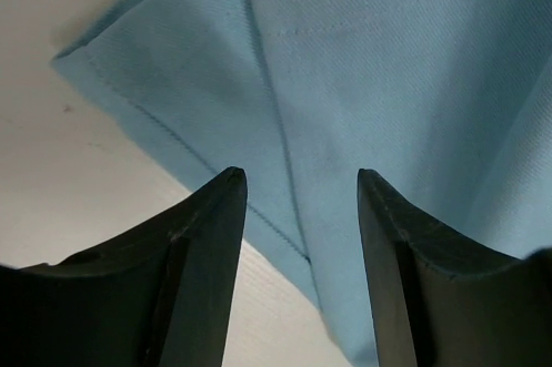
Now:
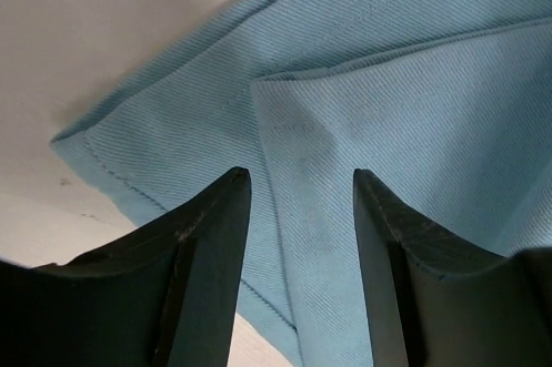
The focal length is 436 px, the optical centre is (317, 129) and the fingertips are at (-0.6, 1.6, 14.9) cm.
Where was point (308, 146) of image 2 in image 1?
[312, 56]
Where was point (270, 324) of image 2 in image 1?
[283, 254]
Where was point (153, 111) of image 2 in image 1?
[153, 23]
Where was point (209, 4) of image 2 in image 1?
out of view
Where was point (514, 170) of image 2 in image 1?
[515, 78]
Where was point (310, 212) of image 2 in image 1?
[318, 130]
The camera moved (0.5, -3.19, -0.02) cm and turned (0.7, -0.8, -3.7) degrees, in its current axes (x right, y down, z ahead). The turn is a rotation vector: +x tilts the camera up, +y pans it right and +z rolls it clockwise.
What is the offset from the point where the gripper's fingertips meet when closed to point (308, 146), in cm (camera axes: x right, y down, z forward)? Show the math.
In image 1: (312, 56)
Lens distortion: small
Without the rotation = (312, 56) rotated by (-0.7, 0.8, 3.7) degrees = (323, 61)
Disparity in y = 61 − 146 = -85 px
Pixels from centre = 61 − 129 = -68 px
Depth = (focal length × move down − pixels from centre × move ahead) ÷ disparity = (436 × (-3.19) − (-68) × (-0.02)) ÷ (-85) = (-1390.84 − 1.36) ÷ (-85) = -1392.2 ÷ (-85) = 16.4 cm
Right of the camera = (x − centre x) × depth ÷ focal length = (308 − 317) × 16.4 ÷ 436 = -0.3 cm
Down from the camera = (y − centre y) × depth ÷ focal length = (146 − 129) × 16.4 ÷ 436 = 0.6 cm
From the fingertips = (right, down, depth) − fingertips = (-0.3, 0.6, 16.4) − (-0.6, 1.6, 14.9) = (0.3, -1.0, 1.5) cm
Between the fingers? no
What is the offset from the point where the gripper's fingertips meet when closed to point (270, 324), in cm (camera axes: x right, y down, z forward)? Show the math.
In image 1: (283, 254)
Lens distortion: small
Without the rotation = (283, 254) rotated by (-0.7, 0.8, 3.7) degrees = (281, 257)
Disparity in y = 257 − 324 = -67 px
Pixels from centre = 257 − 129 = 128 px
Depth = (focal length × move down − pixels from centre × move ahead) ÷ disparity = (436 × (-3.19) − 128 × (-0.02)) ÷ (-67) = (-1390.84 − (-2.56)) ÷ (-67) = -1388.28 ÷ (-67) = 20.7 cm
Right of the camera = (x − centre x) × depth ÷ focal length = (270 − 317) × 20.7 ÷ 436 = -2.2 cm
Down from the camera = (y − centre y) × depth ÷ focal length = (324 − 129) × 20.7 ÷ 436 = 9.3 cm
From the fingertips = (right, down, depth) − fingertips = (-2.2, 9.3, 20.7) − (-0.6, 1.6, 14.9) = (-1.6, 7.7, 5.8) cm
Between the fingers? no
